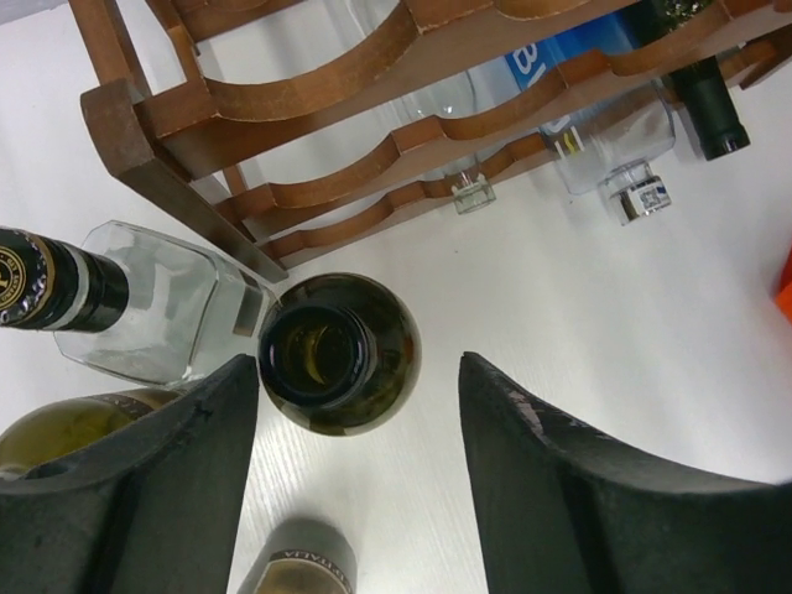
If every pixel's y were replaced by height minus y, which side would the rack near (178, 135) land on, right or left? left
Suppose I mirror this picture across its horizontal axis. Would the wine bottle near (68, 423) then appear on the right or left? left
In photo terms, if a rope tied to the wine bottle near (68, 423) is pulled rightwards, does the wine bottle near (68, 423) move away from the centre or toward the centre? toward the centre
